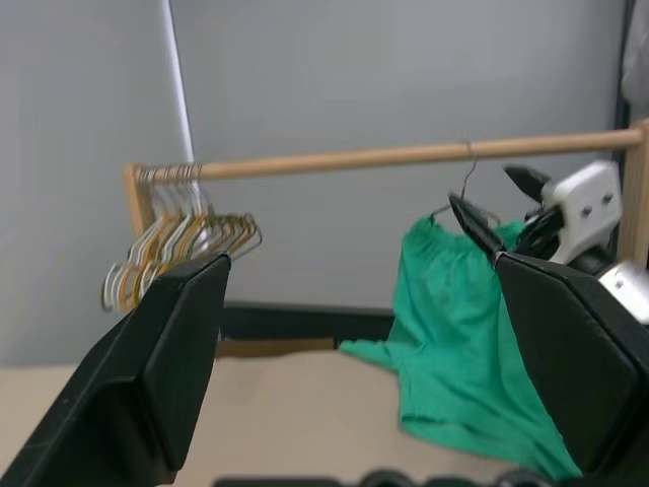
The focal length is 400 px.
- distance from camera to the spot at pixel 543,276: 8.5 cm
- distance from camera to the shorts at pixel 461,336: 53.1 cm
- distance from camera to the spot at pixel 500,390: 47.2 cm
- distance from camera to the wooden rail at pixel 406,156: 53.5 cm
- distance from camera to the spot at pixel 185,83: 108.1 cm
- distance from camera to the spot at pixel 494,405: 45.9 cm
